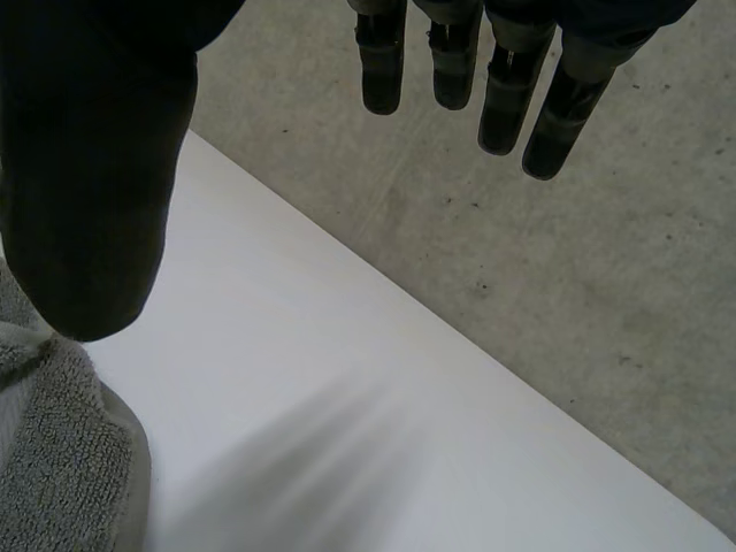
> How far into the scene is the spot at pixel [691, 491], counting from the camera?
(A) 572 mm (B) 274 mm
(A)
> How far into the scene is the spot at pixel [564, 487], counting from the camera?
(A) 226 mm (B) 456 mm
(B)
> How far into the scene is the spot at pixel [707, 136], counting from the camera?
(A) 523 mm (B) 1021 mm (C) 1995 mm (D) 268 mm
(A)
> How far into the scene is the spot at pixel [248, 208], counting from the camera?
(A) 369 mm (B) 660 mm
(B)
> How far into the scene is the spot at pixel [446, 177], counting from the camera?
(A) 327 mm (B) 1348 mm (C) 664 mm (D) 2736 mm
(C)
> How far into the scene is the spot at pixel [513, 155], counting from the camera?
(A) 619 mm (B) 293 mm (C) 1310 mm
(A)
